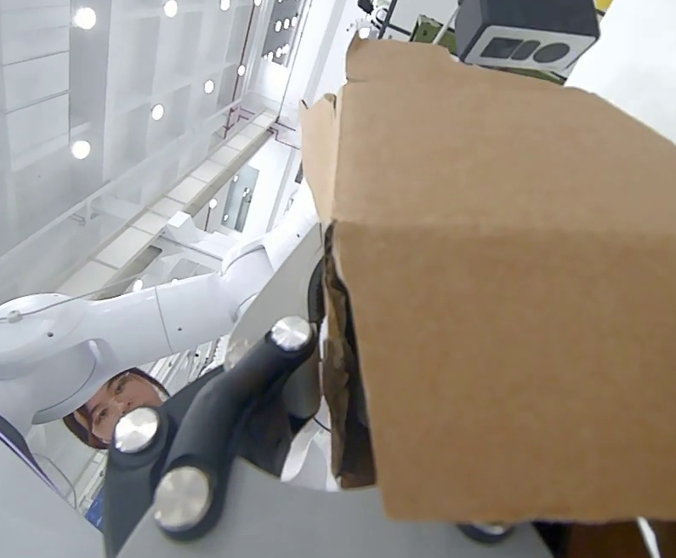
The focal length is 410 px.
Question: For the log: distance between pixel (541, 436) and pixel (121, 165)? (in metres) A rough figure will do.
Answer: 5.8 meters

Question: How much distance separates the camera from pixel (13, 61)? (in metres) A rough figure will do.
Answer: 3.4 meters

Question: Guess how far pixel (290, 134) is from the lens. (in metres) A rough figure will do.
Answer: 5.8 meters

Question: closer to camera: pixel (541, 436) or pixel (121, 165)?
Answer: pixel (541, 436)

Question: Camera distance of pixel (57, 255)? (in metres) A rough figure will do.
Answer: 4.6 meters

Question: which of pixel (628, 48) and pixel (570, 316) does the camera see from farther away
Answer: pixel (628, 48)

